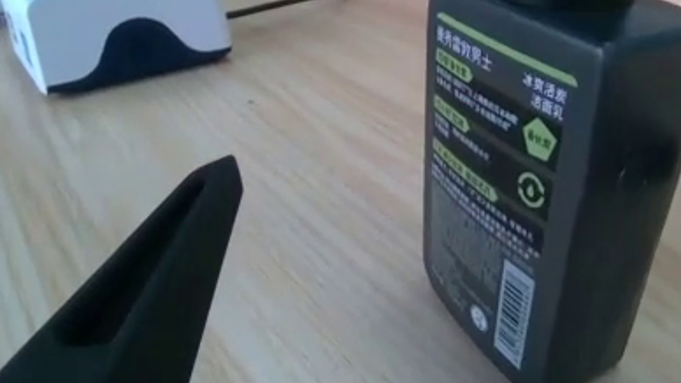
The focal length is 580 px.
<question>If I'm looking through this camera, how far away is pixel [251, 127]?
A) 12.1 in B) 20.8 in</question>
<answer>A</answer>
<question>What's the depth of the pump bottle @ [564, 181] in this frame?
A) 1.3 in B) 2.4 in C) 0.7 in D) 4.4 in</question>
<answer>D</answer>
<question>how far away is pixel [229, 137] from the camera in this shot
A) 8.1 in B) 24.5 in C) 11.7 in D) 17.0 in</question>
<answer>C</answer>
<question>Is pixel [404, 162] set back farther from the camera than pixel [313, 255]?
A) Yes B) No</question>
<answer>A</answer>
